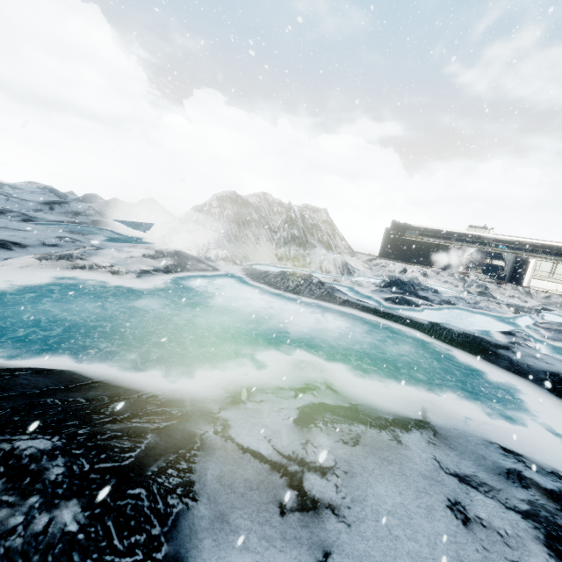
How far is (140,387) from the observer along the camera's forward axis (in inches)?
197

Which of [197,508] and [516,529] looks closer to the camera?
[197,508]

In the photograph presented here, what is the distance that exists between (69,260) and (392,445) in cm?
1346

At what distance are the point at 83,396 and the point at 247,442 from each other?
250 cm

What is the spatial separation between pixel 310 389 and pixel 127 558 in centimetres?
380

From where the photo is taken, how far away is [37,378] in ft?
14.5

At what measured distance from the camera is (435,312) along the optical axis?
15609mm

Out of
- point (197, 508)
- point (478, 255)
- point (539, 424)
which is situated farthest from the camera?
point (478, 255)

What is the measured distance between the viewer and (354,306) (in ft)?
41.9

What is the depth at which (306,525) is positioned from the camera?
3.00 m

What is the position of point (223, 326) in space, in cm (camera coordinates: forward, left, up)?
(901, 184, -145)

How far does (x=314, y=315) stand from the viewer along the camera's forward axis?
1162 cm

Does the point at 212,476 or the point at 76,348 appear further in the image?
the point at 76,348

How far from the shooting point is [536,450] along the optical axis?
5.13 meters

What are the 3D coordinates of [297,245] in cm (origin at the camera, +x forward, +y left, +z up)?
(2428, -140, 307)

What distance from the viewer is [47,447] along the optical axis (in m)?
2.63

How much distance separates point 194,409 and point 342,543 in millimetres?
2647

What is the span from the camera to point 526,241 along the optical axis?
28312mm

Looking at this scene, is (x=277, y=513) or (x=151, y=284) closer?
(x=277, y=513)

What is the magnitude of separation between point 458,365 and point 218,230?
1707cm

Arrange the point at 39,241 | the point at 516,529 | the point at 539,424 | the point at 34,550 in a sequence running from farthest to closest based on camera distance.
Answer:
the point at 39,241, the point at 539,424, the point at 516,529, the point at 34,550

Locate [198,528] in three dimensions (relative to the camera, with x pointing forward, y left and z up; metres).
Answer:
(2.80, 0.82, -2.46)

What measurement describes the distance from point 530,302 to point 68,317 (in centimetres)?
3025
